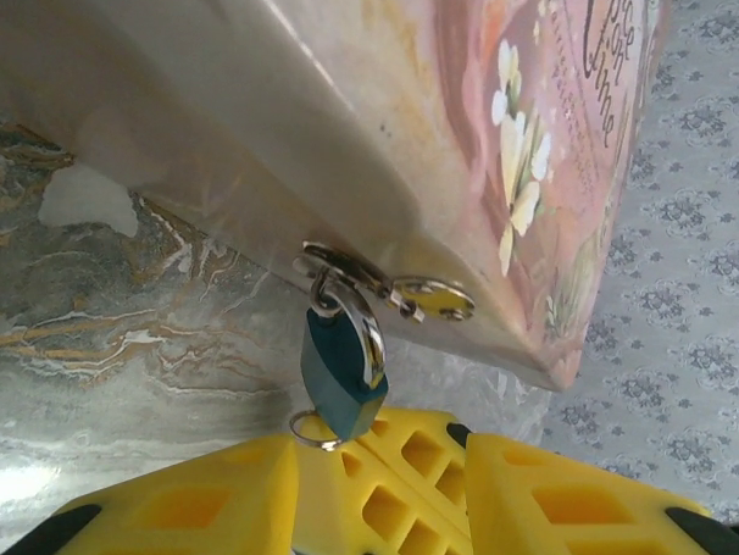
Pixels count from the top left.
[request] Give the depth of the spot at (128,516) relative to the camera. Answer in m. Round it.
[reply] 0.06 m
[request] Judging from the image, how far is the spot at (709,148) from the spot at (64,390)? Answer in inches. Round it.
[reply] 28 in
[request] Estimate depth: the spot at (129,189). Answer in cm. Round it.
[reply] 11 cm
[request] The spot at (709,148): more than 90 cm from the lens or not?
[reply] No
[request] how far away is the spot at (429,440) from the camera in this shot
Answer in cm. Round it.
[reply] 14 cm
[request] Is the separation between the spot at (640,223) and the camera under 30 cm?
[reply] No
